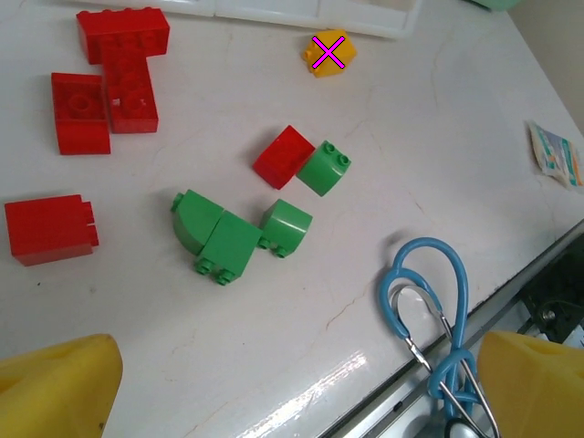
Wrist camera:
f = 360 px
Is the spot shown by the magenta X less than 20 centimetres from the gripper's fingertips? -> No.
